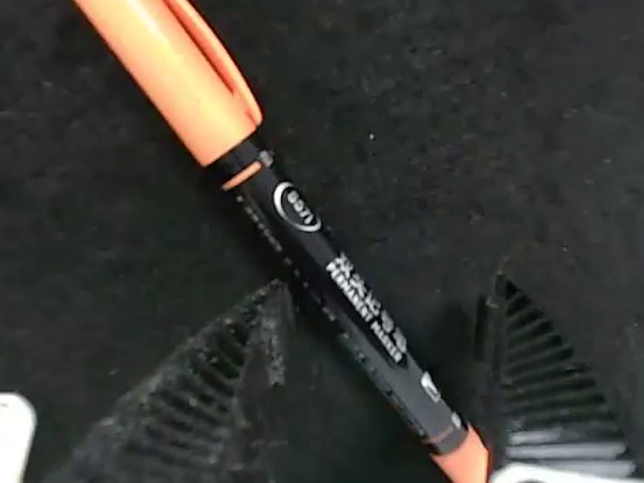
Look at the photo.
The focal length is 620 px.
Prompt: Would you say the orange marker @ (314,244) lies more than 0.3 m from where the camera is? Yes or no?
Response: no

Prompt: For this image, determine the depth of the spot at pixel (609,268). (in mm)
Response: roughly 145 mm

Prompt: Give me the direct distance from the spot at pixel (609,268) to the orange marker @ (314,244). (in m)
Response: roughly 0.076 m

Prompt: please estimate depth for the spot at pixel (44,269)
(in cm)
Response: roughly 12.3 cm

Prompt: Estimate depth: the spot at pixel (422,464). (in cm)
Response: roughly 14.1 cm

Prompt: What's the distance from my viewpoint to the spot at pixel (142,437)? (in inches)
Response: roughly 3.6 in

